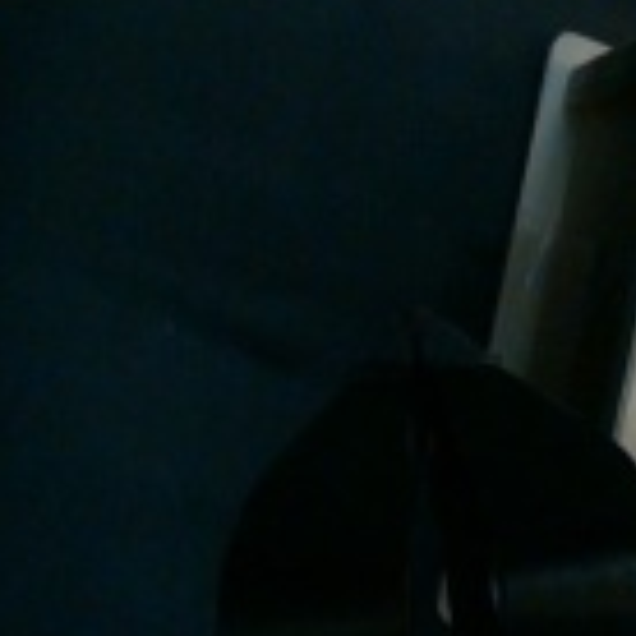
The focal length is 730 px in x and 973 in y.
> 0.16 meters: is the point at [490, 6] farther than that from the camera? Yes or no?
yes
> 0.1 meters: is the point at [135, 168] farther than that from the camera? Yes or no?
yes
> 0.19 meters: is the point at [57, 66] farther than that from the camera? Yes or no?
yes
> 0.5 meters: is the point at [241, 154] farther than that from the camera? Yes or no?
no
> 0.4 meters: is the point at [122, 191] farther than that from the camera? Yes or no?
no
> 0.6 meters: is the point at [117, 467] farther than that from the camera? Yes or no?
no
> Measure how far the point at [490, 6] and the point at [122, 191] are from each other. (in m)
0.134 meters
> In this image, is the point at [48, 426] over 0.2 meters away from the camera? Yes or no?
yes
